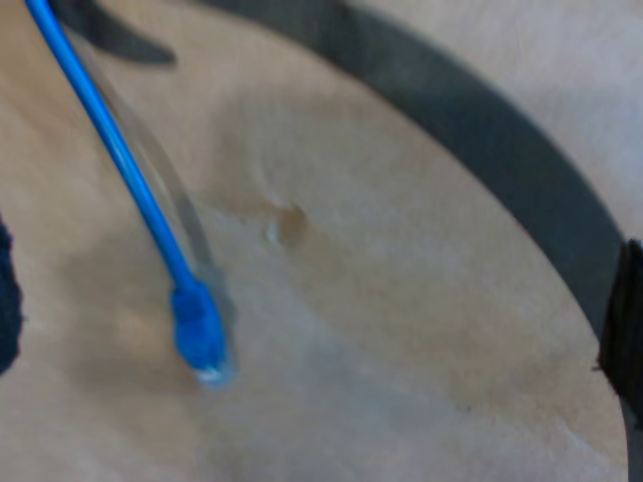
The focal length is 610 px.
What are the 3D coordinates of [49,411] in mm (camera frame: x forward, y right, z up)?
(227, -103, -64)

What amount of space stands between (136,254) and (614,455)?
181 mm

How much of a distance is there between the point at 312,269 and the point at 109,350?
0.08 m

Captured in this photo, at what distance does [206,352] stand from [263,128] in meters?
0.08

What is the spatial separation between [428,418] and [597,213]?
90 millimetres

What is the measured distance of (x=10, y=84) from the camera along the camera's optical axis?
0.20m

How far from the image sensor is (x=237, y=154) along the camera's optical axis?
0.20 metres

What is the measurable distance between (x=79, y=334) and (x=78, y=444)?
0.04m

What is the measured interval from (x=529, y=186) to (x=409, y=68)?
0.173 ft

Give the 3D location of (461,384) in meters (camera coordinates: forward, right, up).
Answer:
(0.214, 0.046, -0.051)

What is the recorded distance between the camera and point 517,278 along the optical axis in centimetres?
20.2

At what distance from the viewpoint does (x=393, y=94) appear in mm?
190

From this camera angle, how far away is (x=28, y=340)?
0.22m

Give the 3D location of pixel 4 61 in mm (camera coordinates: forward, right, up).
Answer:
(197, -104, 57)

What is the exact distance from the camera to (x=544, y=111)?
188 millimetres

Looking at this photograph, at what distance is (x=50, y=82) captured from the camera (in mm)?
198

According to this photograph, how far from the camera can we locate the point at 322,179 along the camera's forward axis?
19.9 cm

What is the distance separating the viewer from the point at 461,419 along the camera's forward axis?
0.22 metres
